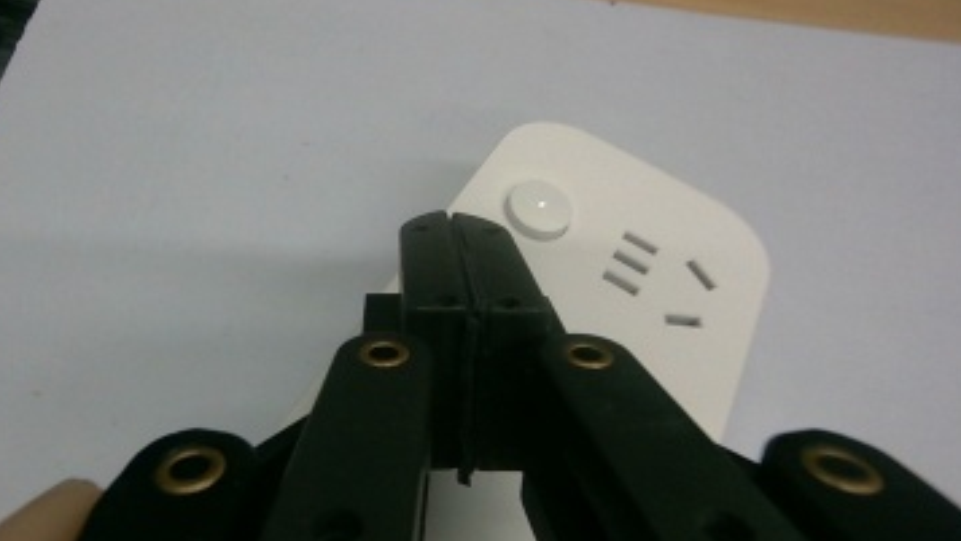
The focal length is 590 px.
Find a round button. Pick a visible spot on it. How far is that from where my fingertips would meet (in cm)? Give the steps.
Where the fingertips would meet: at (458, 304), depth ≈ 11.2 cm
Round button: at (539, 208), depth ≈ 13.1 cm
Forward = object depth - fingertip depth = 13.1 - 11.2 = 1.9 cm
Right of the fingertips ≈ 2.0 cm
Down from the fingertips ≈ -2.1 cm
Total distance = √(forward² + right² + down²) = √(1.9² + 2.0² + (-2.1)²) = 3.5 cm
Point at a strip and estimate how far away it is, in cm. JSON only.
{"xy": [644, 321], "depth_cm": 12.2}
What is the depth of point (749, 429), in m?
0.145
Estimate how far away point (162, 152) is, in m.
0.164
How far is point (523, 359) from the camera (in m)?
0.080
